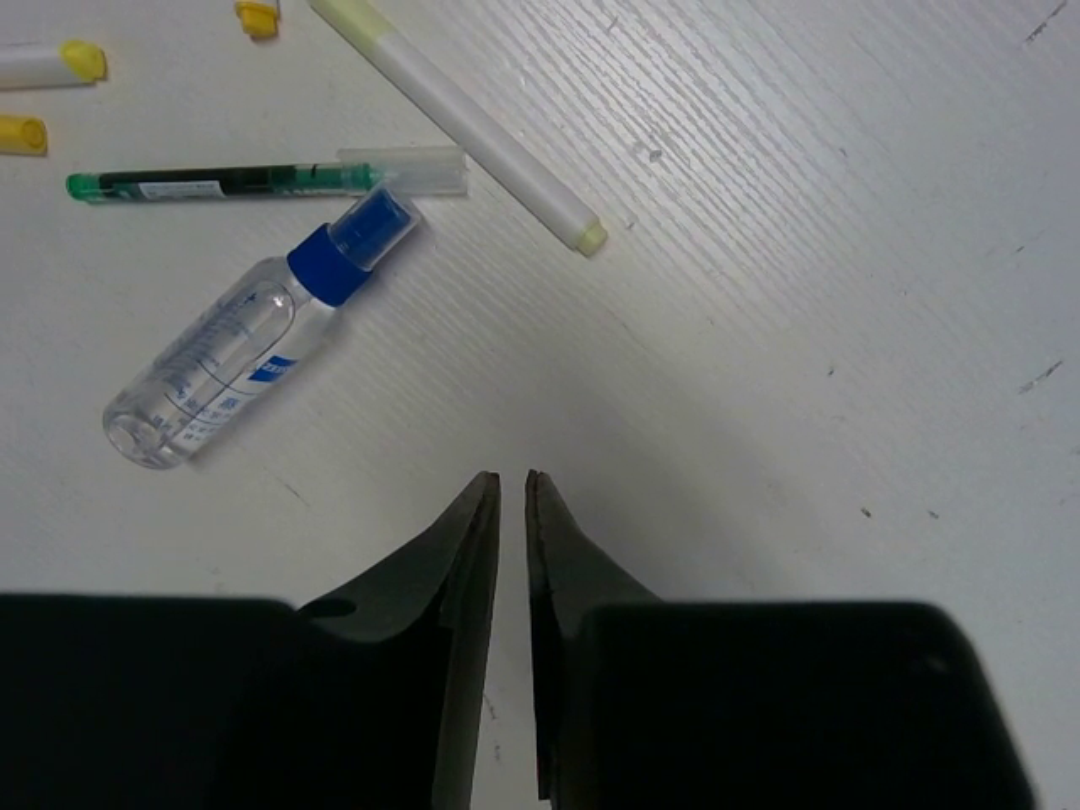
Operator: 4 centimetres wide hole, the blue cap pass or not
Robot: yep
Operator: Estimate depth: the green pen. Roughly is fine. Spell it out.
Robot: twenty-two centimetres
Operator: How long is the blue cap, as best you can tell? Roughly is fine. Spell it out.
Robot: four centimetres
